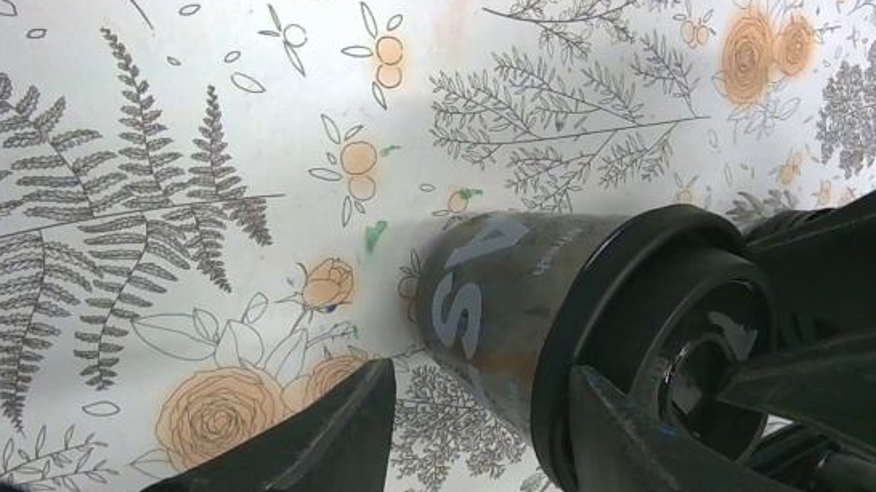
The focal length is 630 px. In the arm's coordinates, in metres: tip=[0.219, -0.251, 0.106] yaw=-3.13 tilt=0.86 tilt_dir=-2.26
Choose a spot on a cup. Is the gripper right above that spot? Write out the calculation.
Cup: at (506, 298)
Where the gripper would land: (328, 303)
Offset right in the image ≈ 0.023 m
Offset up in the image ≈ 0.013 m
Image right, in the arm's axes = (cos(yaw), sin(yaw)) = (cos(-3.13), sin(-3.13)) = (-1.000, -0.012)
Image up, in the arm's axes = (-sin(yaw), cos(yaw)) = (0.012, -1.000)
Move = offset right · image right + offset up · image up = 0.023 · (-1.000, -0.012) + 0.013 · (0.012, -1.000) = (-0.023, -0.013) m
Goal = tip + move = (0.219, -0.251) + (-0.023, -0.013) = (0.196, -0.264) m
Distance to move = √((-0.023)² + (-0.013)²) = 0.026 m
Lined up (within 0.02 m)? 0.026 ≥ 0.02, so no
